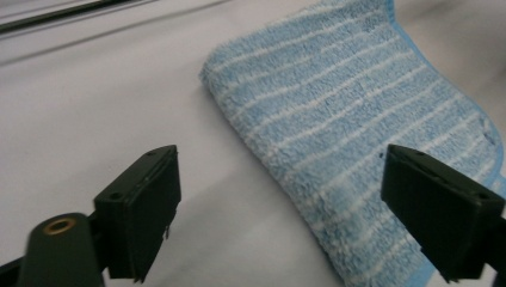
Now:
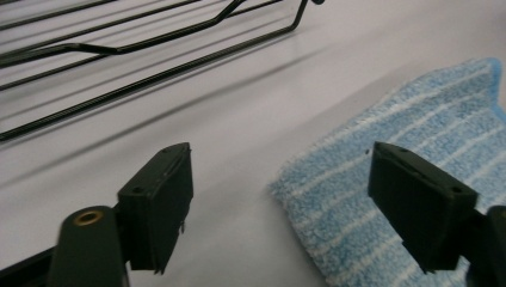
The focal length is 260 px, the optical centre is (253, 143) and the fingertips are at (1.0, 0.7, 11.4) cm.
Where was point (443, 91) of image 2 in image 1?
[347, 5]
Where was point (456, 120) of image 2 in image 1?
[362, 32]
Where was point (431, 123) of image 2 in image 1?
[339, 31]
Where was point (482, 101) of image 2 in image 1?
[382, 16]
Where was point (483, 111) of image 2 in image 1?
[384, 26]
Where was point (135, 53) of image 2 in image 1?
out of view
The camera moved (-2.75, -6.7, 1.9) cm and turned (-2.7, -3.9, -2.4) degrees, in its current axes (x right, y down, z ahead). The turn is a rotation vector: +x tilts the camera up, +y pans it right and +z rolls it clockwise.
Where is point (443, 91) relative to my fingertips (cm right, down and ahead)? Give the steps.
Same point in image 1: (347, 5)
Lens distortion: small
With the camera's turn undone = (347, 5) rotated by (2.7, 3.9, 2.4) degrees = (377, -11)
Parallax in y = -11 - 91 = -102 px
Pixels from centre = -11 - 143 = -154 px
Depth = (focal length * move down - pixels from centre * move ahead) / parallax = (260 * (-6.7) - (-154) * 1.9) / (-102) = (-1742 - (-292.6)) / (-102) = -1449.4 / (-102) = 14.2 cm
Right of the camera = (x - centre x) * depth / focal length = (443 - 253) * 14.2 / 260 = 10.4 cm
Down from the camera = (y - centre y) * depth / focal length = (91 - 143) * 14.2 / 260 = -2.8 cm
Offset = (right, down, depth) - fingertips = (10.4, -2.8, 14.2) - (1.0, 0.7, 11.4) = (9.4, -3.5, 2.8) cm
Is that point where the fingertips would close? no
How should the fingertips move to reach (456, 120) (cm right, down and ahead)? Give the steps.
Same point in image 1: (362, 32)
Lens distortion: small
With the camera's turn undone = (362, 32) rotated by (2.7, 3.9, 2.4) degrees = (391, 19)
Parallax in y = 19 - 120 = -101 px
Pixels from centre = 19 - 143 = -124 px
Depth = (focal length * move down - pixels from centre * move ahead) / parallax = (260 * (-6.7) - (-124) * 1.9) / (-101) = (-1742 - (-235.6)) / (-101) = -1506.4 / (-101) = 14.9 cm
Right of the camera: about 11.8 cm
Down from the camera: about -1.4 cm
Offset = (right, down, depth) - fingertips = (11.8, -1.4, 14.9) - (1.0, 0.7, 11.4) = (10.8, -2.1, 3.5) cm
Is that point where the fingertips would close? no
